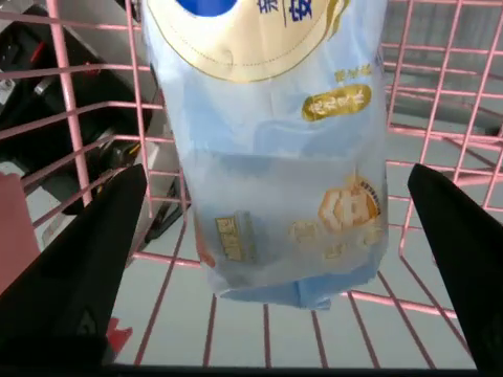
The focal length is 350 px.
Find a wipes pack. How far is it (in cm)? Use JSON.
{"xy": [271, 179], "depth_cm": 10.9}
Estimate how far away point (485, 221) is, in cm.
9.8
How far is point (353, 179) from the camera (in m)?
0.109
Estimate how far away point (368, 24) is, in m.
0.094
